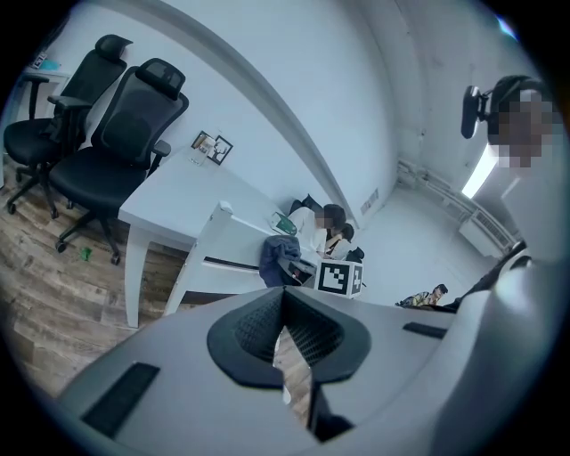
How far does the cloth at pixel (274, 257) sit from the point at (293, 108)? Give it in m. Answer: It comes to 1.17 meters.
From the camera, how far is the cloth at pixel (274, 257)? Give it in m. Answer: I'd say 0.33 meters.
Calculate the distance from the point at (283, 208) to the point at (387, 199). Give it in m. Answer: I get 2.93 meters.
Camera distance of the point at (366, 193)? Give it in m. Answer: Maybe 2.23 meters.
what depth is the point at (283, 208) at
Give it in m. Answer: I'd estimate 1.67 meters.
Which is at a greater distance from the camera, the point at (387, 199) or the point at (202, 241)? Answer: The more distant is the point at (387, 199).
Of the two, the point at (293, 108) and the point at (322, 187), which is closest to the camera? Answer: Going with the point at (293, 108).
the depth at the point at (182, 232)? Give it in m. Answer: Somewhere near 0.23 meters.
